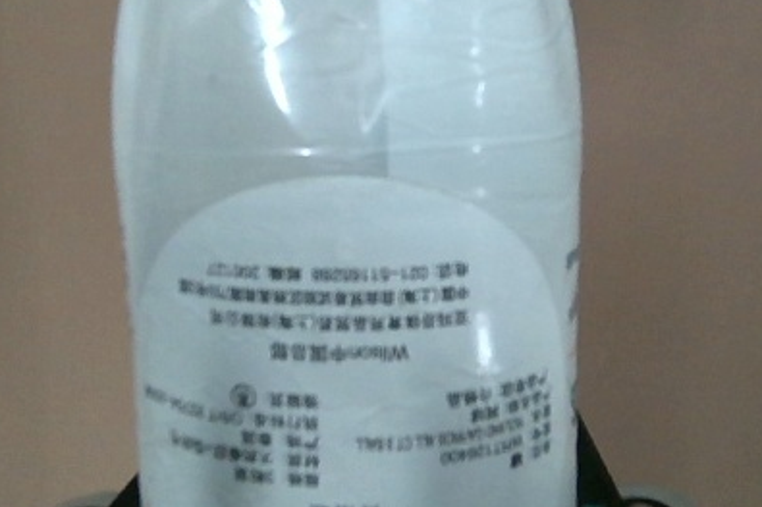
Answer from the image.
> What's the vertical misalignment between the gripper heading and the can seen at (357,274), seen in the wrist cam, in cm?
You need 5.3 centimetres up.
